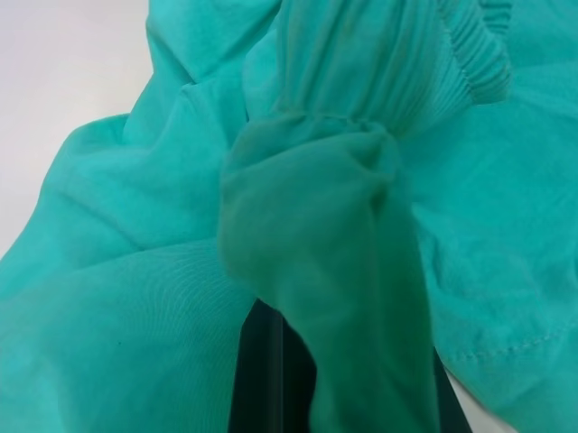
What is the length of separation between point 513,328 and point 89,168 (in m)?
0.14

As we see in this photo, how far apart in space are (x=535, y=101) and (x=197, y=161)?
110 mm

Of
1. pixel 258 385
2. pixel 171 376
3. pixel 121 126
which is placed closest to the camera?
pixel 258 385

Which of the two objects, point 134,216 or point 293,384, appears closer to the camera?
point 293,384

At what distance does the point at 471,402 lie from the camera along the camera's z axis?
0.12 metres

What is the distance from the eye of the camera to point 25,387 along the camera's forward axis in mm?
100

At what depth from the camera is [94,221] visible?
11.4 centimetres

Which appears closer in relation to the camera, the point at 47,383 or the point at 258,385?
the point at 258,385

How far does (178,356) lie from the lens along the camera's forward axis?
3.67 inches

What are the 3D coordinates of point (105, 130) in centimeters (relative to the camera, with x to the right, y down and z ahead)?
(-6.6, -3.1, 12.7)

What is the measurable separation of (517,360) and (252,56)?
0.407 feet

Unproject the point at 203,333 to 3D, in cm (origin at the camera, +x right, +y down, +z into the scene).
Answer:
(-2.3, 3.0, 9.3)

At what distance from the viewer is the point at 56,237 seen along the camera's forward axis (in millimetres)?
115

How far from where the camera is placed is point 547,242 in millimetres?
112

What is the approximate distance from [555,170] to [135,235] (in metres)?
0.14

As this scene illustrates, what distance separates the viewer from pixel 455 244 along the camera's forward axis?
11.0 cm

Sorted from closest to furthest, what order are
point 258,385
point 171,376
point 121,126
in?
point 258,385 < point 171,376 < point 121,126

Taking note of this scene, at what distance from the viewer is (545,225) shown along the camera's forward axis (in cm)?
11.3

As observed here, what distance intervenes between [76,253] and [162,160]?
0.04m

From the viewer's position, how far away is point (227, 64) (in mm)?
116

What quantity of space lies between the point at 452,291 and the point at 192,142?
0.298 feet

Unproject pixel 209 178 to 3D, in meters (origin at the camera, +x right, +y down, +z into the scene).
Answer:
(-0.023, -0.011, 0.103)

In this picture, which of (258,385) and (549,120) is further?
(549,120)
